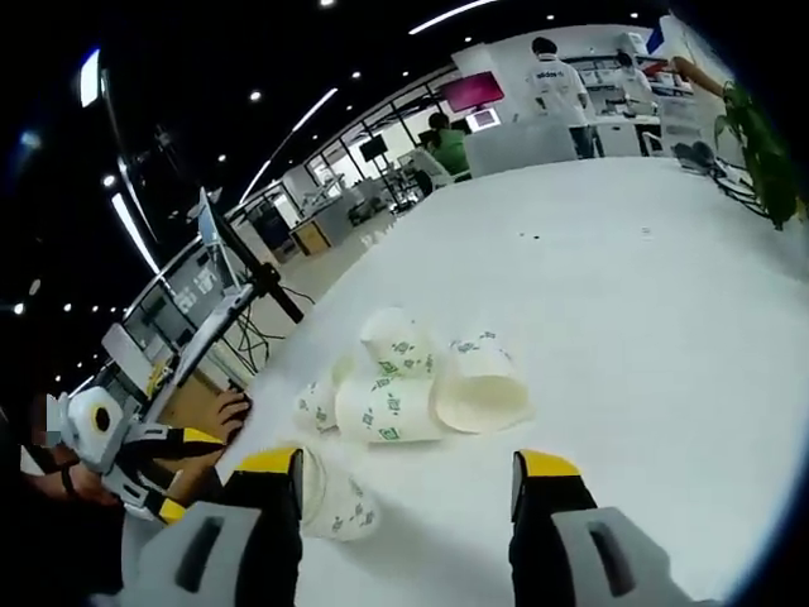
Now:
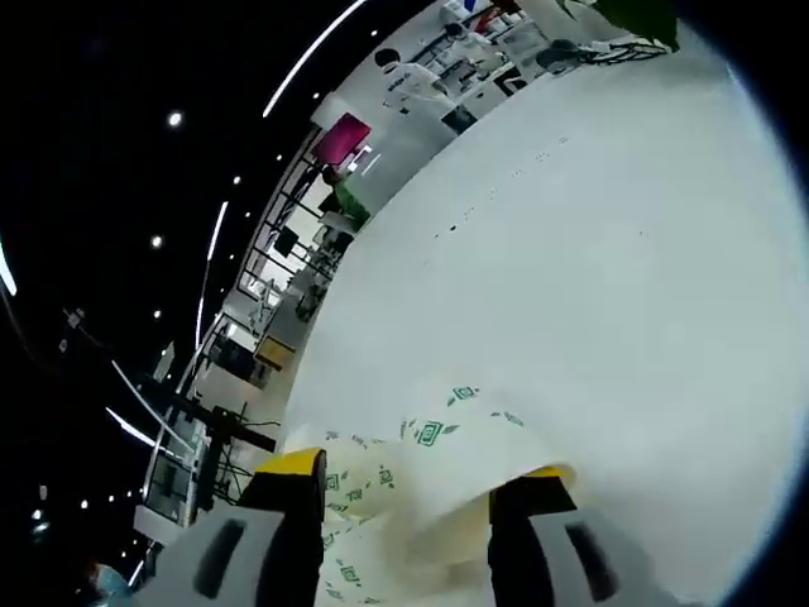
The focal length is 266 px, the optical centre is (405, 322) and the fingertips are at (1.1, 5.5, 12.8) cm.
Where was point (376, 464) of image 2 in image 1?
[426, 351]
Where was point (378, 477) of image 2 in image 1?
[426, 360]
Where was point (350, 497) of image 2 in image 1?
[405, 363]
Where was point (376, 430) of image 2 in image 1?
[424, 331]
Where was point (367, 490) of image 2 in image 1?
[417, 364]
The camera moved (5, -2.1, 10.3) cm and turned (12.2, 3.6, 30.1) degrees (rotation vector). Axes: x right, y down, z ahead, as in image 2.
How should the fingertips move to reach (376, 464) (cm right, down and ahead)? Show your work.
Same point in image 1: (426, 351)
Lens distortion: too large to triangulate
Depth ≈ 15.2 cm
Right of the camera ≈ -1.9 cm
Down from the camera ≈ 9.1 cm
Offset = (right, down, depth) - fingertips = (-1.9, 9.1, 15.2) - (1.1, 5.5, 12.8) = (-3.0, 3.6, 2.4) cm
Between the fingers? no
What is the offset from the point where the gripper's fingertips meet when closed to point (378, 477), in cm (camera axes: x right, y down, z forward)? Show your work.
Same point in image 1: (426, 360)
Lens distortion: too large to triangulate
Depth ≈ 14.7 cm
Right of the camera ≈ -1.7 cm
Down from the camera ≈ 9.8 cm
Offset = (right, down, depth) - fingertips = (-1.7, 9.8, 14.7) - (1.1, 5.5, 12.8) = (-2.8, 4.3, 1.9) cm
Between the fingers? no
